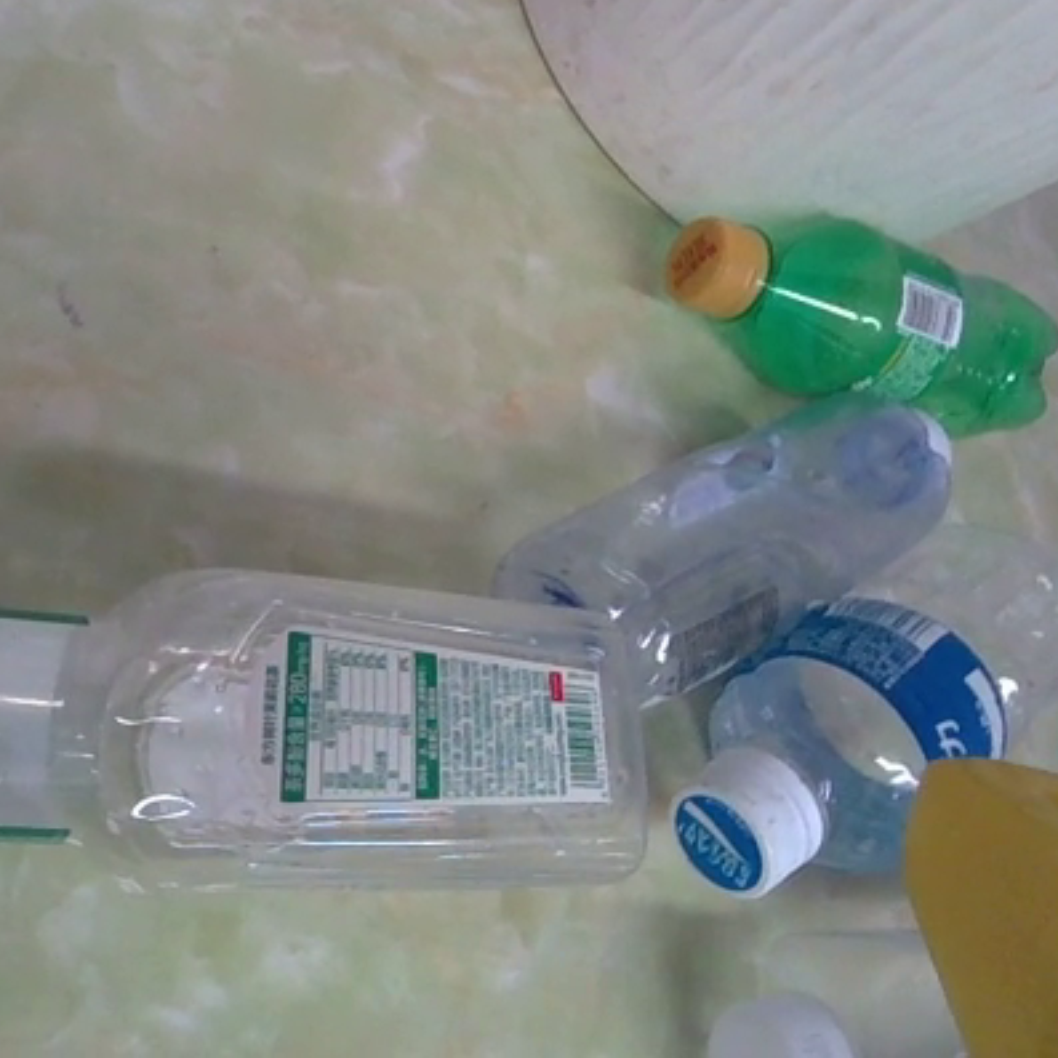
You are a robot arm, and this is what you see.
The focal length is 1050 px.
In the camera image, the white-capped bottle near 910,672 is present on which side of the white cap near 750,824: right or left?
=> right
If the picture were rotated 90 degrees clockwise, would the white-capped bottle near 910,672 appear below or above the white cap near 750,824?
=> below
